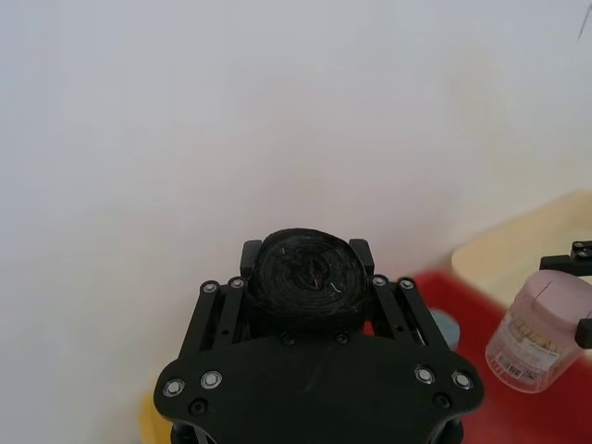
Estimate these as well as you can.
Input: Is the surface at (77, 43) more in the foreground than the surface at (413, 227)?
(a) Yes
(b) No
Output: a
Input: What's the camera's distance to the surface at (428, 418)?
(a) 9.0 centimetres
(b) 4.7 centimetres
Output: a
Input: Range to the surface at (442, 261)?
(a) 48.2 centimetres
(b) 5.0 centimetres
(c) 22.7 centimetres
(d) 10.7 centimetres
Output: a
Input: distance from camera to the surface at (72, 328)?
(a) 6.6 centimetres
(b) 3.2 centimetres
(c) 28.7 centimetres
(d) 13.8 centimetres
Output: c
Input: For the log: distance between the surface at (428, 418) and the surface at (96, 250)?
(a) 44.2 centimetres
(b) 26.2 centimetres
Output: b
